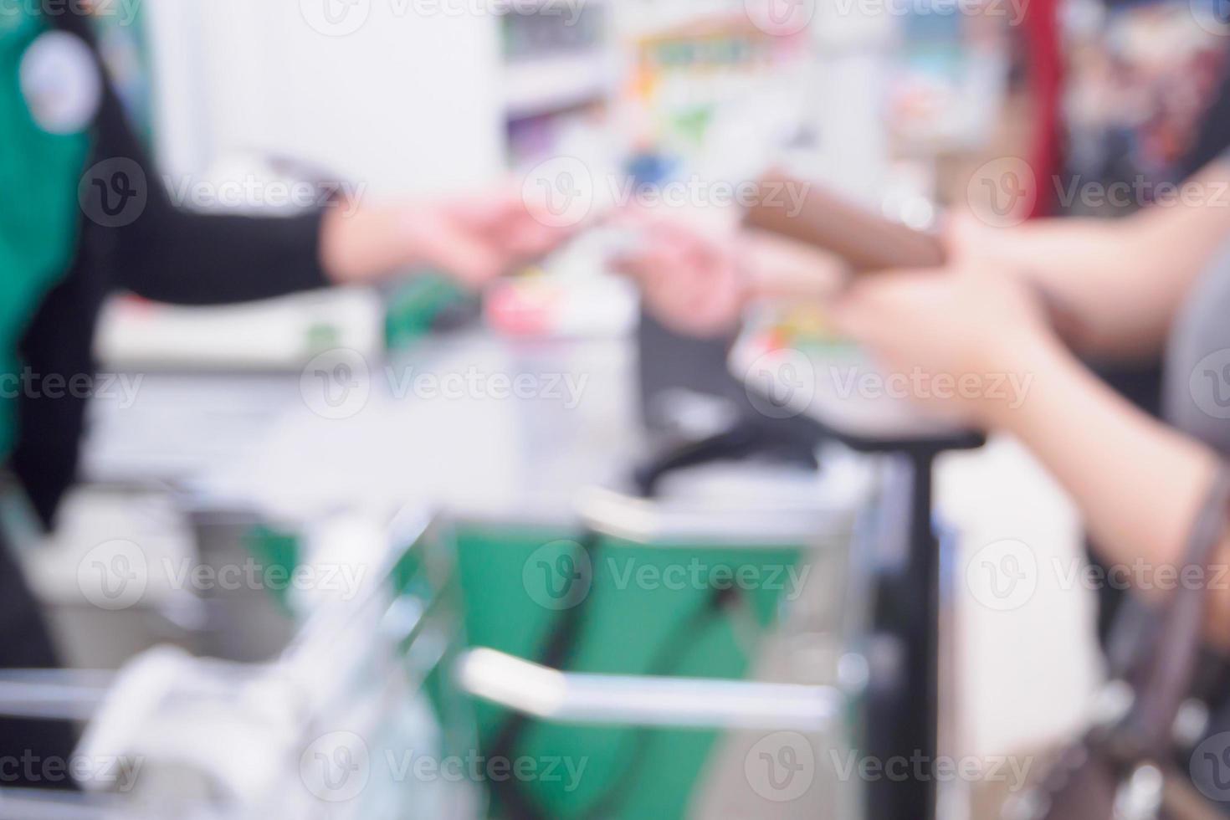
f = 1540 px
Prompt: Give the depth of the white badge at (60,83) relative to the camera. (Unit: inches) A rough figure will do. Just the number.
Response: 44

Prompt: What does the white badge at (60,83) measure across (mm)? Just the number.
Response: 75

